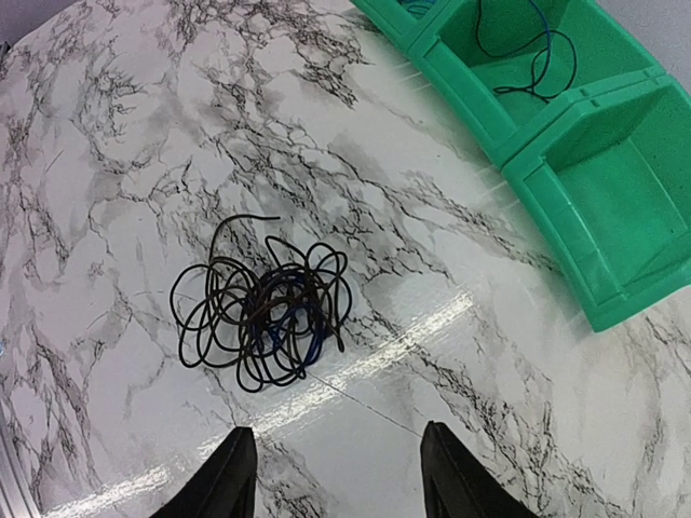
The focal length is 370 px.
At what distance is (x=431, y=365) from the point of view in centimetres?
20.9

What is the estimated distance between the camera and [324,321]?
0.216 metres

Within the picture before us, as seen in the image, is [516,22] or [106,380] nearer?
[106,380]

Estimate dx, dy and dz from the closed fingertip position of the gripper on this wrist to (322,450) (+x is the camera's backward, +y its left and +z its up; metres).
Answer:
(-0.101, 0.009, -0.060)

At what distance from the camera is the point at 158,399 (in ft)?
0.685

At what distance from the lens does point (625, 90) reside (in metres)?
0.179

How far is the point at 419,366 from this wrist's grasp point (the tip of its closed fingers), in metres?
0.126

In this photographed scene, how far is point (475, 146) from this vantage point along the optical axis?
0.854ft

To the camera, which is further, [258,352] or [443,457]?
[258,352]

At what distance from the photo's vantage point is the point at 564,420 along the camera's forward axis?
7.44 inches

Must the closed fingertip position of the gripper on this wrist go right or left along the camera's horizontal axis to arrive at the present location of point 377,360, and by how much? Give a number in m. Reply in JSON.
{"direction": "right", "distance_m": 0.023}

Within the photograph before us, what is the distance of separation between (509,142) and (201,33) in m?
0.328

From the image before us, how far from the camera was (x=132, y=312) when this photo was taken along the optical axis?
230 mm

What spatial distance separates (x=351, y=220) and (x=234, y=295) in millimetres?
89

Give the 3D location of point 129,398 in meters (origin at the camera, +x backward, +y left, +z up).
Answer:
(-0.209, 0.138, -0.095)

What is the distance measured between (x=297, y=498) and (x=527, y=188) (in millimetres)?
231

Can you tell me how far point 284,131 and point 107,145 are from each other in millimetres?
170

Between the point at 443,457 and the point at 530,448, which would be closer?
the point at 443,457

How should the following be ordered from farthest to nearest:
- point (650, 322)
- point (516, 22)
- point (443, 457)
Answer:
point (516, 22) → point (650, 322) → point (443, 457)

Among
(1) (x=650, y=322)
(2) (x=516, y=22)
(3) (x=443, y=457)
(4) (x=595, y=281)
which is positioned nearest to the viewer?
(3) (x=443, y=457)

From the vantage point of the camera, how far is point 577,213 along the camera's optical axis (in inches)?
7.38

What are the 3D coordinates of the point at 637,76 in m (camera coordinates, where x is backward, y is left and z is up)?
(-0.186, -0.218, 0.130)

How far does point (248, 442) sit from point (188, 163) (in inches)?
9.31

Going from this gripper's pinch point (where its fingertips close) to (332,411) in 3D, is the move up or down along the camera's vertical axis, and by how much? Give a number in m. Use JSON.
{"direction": "down", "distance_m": 0.038}

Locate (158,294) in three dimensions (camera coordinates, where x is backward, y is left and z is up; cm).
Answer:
(-23.3, 12.1, -2.6)

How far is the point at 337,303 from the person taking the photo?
22.4 cm

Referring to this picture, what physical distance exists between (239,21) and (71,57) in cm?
24.5
